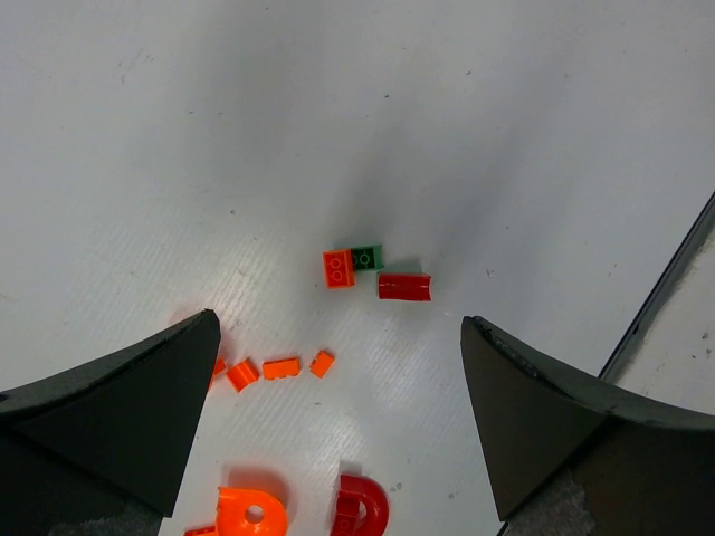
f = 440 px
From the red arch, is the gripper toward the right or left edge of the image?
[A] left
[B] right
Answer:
A
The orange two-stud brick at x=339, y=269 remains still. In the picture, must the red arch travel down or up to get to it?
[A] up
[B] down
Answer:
A
